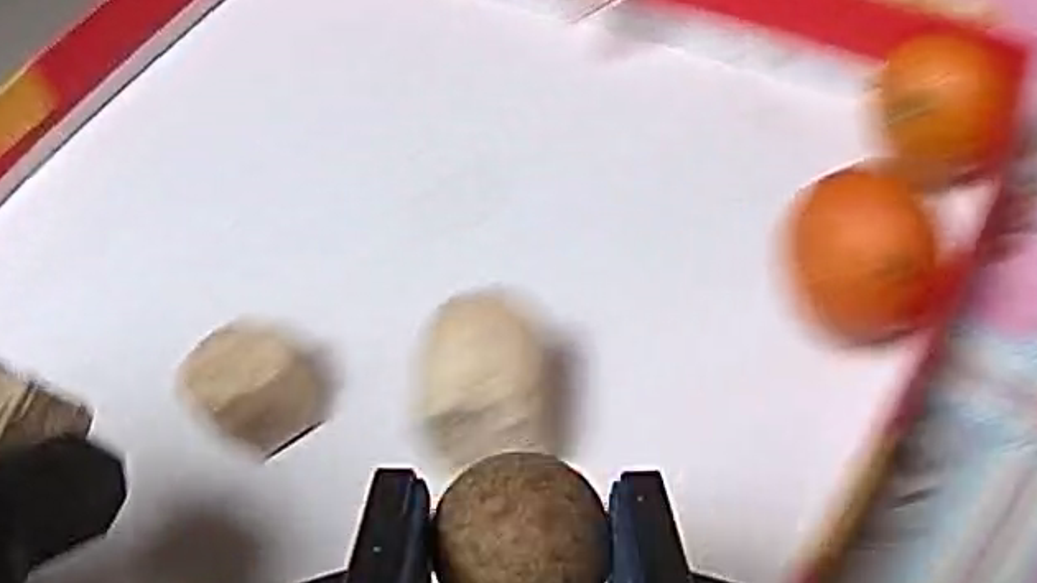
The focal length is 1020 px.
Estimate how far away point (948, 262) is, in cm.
17.4
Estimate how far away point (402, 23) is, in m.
0.297
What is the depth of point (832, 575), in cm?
16.6
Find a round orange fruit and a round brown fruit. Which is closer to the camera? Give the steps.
Round orange fruit: at (861, 249), depth ~ 17.6 cm
Round brown fruit: at (524, 532), depth ~ 10.9 cm
Depths: 10.9 < 17.6
Closer to the camera: round brown fruit
